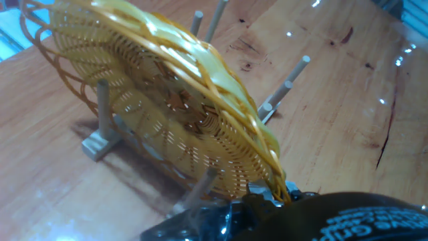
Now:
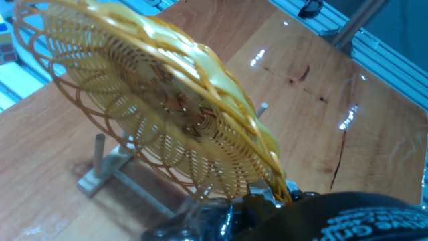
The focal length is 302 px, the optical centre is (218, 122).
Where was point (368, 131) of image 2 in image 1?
[420, 103]
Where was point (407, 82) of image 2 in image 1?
out of view
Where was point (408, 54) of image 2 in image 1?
out of view
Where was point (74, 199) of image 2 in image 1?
[79, 163]
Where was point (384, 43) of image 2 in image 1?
out of view
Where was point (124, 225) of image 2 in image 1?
[135, 195]
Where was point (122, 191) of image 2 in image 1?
[134, 157]
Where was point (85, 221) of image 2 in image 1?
[91, 188]
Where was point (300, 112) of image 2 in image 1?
[342, 78]
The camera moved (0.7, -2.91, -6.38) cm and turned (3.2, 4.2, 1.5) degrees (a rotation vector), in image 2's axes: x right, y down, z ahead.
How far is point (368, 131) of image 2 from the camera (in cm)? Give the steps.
Match in image 1: (420, 103)
Lens distortion: small
Without the rotation = (420, 103) rotated by (-3.2, -4.2, -1.5) degrees = (389, 116)
Parallax in x = 389 - 368 = 21 px
Pixels from centre = 389 - 218 = 171 px
Depth = (focal length * move right - pixels from centre * move ahead) / parallax = (302 * 0.7 - 171 * (-6.38)) / 21 = (211.4 - (-1090.98)) / 21 = 1302.38 / 21 = 62.0 cm
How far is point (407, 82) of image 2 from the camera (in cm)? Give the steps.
Match in image 1: out of view, so can't triangulate
Depth: about 76.7 cm
